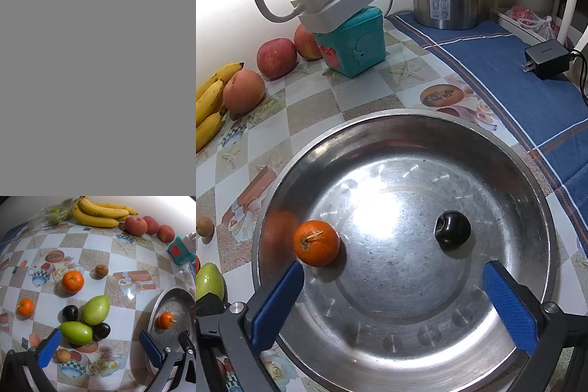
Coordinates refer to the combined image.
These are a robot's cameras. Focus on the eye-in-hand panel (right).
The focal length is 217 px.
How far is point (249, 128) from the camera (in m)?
0.249
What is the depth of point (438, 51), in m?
0.262
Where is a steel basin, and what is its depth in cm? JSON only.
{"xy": [527, 184], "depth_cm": 14.2}
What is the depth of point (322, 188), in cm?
19.1
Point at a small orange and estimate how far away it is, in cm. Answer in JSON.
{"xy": [316, 242], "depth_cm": 14.8}
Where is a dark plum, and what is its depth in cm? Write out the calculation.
Pixel: (451, 226)
Edges: (435, 240), (467, 219)
Span in pixels = √((467 - 435)² + (240 - 219)²) = 38 px
Physical span ≈ 2.8 cm
Depth = focal length × physical span / span in pixels = 217 × 2.8 / 38 = 16.0 cm
